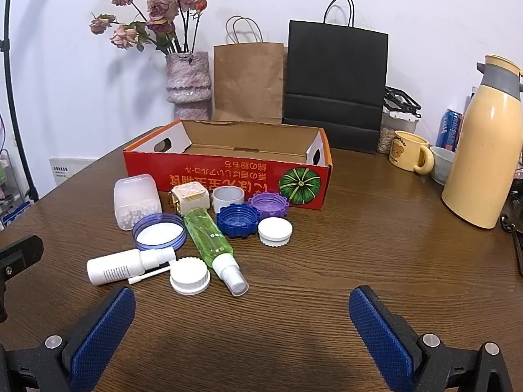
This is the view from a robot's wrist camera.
Q1. The gripper is over the white spray bottle @ (128, 266) and must go to the green spray bottle @ (211, 239). Which way across the image should it move, left or right?
A1. right

Q2. If a caption for this image read 'the white spray bottle @ (128, 266) is on the left, the green spray bottle @ (211, 239) is on the right', would the caption contain an error?
A2. no

